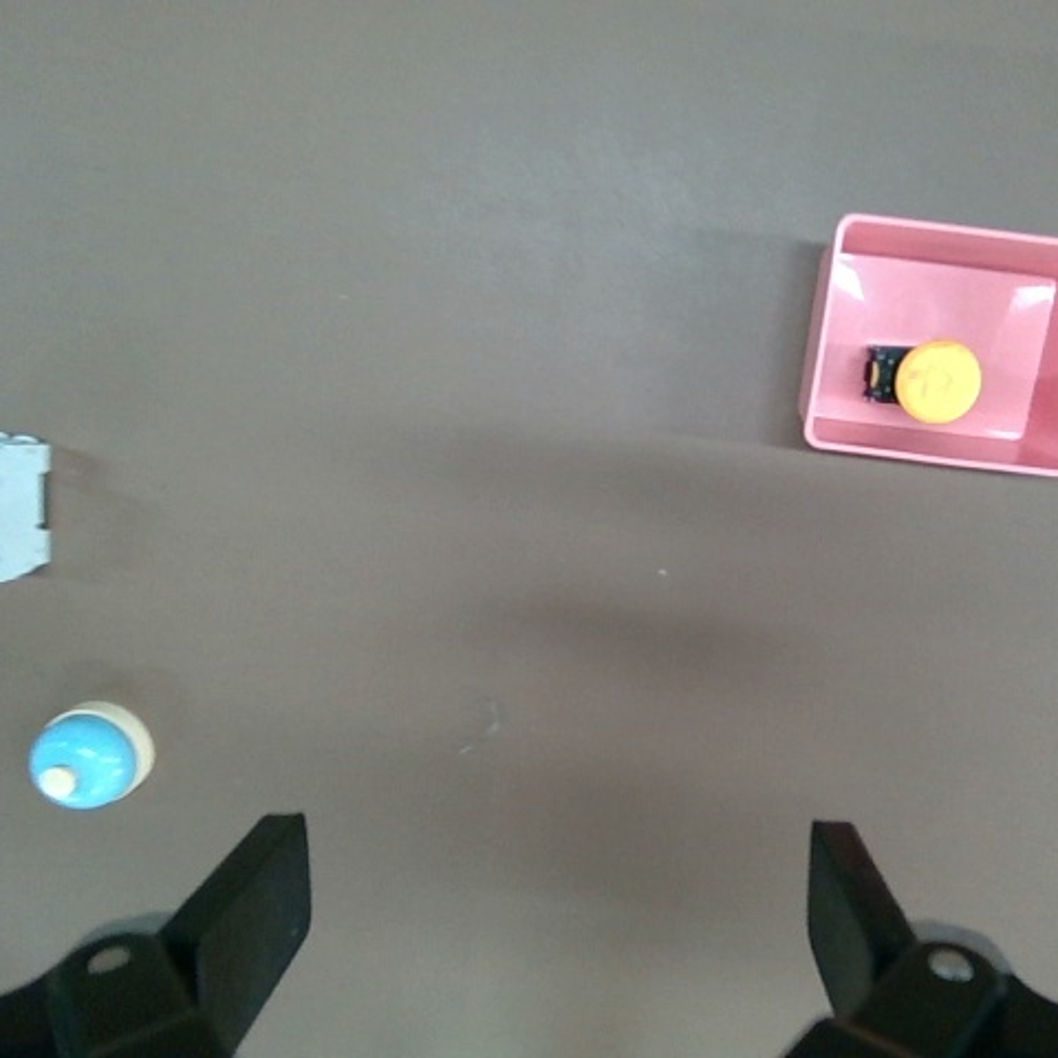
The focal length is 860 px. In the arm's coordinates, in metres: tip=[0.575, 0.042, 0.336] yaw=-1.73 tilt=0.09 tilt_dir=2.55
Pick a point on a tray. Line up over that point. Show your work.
Tray: at (948, 452)
Where the gripper would land: (620, 521)
Gap right in the image ~ 0.169 m
Gap up in the image ~ 0.043 m
Image right, in the arm's axes = (cos(yaw), sin(yaw)) = (cos(-1.73), sin(-1.73)) = (-0.159, -0.987)
Image up, in the arm's axes = (-sin(yaw), cos(yaw)) = (0.987, -0.159)
Move = gap right * image right + gap up * image up = 0.169 * (-0.159, -0.987) + 0.043 * (0.987, -0.159) = (0.016, -0.174) m
Goal = tip + move = (0.575, 0.042) + (0.016, -0.174) = (0.591, -0.132) m
Distance to move = sqrt(0.016**2 + (-0.174)**2) = 0.175 m
Lined up before the move (within 0.02 m)? 0.175 >= 0.02, so no
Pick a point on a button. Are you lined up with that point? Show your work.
Button: at (937, 382)
Where the gripper would land: (620, 521)
Gap right in the image ~ 0.150 m
Gap up in the image ~ 0.080 m
Image right, in the arm's axes = (cos(yaw), sin(yaw)) = (cos(-1.73), sin(-1.73)) = (-0.159, -0.987)
Image up, in the arm's axes = (-sin(yaw), cos(yaw)) = (0.987, -0.159)
Move = gap right * image right + gap up * image up = 0.150 * (-0.159, -0.987) + 0.080 * (0.987, -0.159) = (0.055, -0.161) m
Goal = tip + move = (0.575, 0.042) + (0.055, -0.161) = (0.630, -0.119) m
Distance to move = sqrt(0.055**2 + (-0.161)**2) = 0.170 m
Lined up (within 0.02 m)? 0.170 >= 0.02, so no
